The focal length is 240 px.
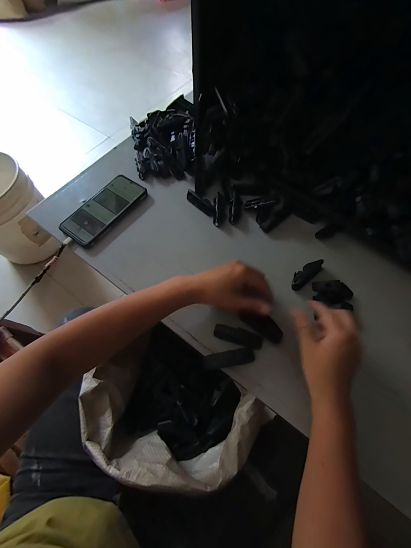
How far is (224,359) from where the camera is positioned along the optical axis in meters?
0.346

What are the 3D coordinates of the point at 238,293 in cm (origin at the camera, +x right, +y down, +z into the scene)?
(4.6, 2.7, 32.6)

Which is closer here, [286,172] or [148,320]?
[148,320]

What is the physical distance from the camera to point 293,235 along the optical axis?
0.449 m

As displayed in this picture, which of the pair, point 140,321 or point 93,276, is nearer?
point 140,321

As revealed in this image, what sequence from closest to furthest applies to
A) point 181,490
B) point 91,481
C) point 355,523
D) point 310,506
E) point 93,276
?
point 355,523
point 310,506
point 181,490
point 91,481
point 93,276

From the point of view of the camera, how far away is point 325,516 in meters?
0.242

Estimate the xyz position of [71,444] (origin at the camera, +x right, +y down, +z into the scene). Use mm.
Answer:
(-249, 315, 436)

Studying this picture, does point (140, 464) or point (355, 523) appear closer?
point (355, 523)

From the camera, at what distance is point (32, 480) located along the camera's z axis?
0.390 metres

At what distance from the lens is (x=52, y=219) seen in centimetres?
48.0

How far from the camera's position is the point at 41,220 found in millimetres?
466

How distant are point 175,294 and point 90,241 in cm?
22.3

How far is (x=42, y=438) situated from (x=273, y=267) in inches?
20.80

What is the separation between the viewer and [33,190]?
0.917 m

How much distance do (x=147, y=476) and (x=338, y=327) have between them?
332mm

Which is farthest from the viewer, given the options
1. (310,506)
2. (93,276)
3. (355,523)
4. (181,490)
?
(93,276)

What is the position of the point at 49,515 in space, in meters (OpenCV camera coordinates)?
(-0.211, 0.328, 0.319)

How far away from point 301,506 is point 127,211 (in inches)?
20.03

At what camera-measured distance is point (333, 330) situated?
0.971ft

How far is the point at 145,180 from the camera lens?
0.516 metres

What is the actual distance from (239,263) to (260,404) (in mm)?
242

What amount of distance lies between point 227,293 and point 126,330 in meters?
0.141
